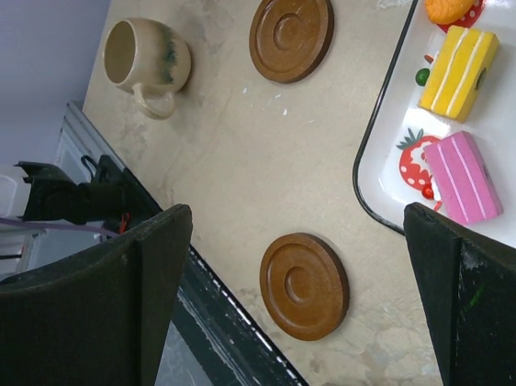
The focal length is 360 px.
**Give me the width of the tan mug, please. Use mm.**
119 millimeters.

**What is the distance between the camera and the tan mug? Use mm.**
442 millimeters.

**Quick one: depth of the brown saucer near (303,276)? Use mm.**
375 millimeters.

**Compute the norm of the vector from the tan mug near (148,60) to the brown saucer near (303,276). Use mm.**
318 millimeters.

